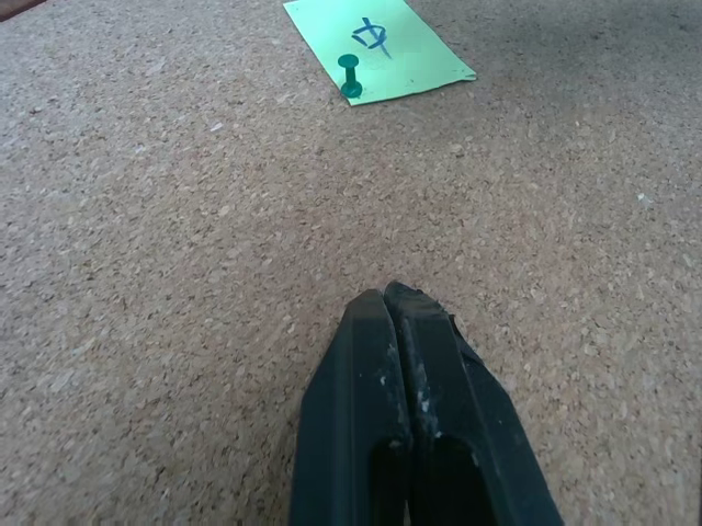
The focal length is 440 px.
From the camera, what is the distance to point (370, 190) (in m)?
0.12

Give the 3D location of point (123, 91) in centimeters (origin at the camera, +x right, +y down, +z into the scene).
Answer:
(-7.7, -5.9, 14.5)

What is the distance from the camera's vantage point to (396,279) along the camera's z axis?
0.357 feet

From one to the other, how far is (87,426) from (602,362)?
0.11 metres

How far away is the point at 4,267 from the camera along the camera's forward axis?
106 millimetres

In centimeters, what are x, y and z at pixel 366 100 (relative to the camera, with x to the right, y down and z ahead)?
(0.5, -5.6, 14.7)

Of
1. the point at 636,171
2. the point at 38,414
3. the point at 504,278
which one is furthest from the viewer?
the point at 636,171

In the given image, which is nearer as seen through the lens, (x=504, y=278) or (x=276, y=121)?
(x=504, y=278)

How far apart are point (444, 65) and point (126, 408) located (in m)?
0.15

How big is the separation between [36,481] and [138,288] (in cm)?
4.3

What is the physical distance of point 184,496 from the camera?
0.266 feet

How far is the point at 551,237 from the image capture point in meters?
0.12

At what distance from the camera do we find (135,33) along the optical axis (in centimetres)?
16.4

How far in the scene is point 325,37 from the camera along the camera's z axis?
0.549 feet

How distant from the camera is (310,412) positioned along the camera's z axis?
0.06 meters

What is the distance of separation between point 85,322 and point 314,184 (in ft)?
0.22

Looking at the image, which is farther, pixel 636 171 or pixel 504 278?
pixel 636 171

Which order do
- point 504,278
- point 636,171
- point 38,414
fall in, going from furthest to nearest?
point 636,171, point 504,278, point 38,414

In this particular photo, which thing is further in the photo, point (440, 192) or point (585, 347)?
point (440, 192)

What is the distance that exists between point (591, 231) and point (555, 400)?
0.172 feet

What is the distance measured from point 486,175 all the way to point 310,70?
2.94 inches

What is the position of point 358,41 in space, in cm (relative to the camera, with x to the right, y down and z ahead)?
(0.3, -8.7, 16.6)

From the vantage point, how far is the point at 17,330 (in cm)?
9.7
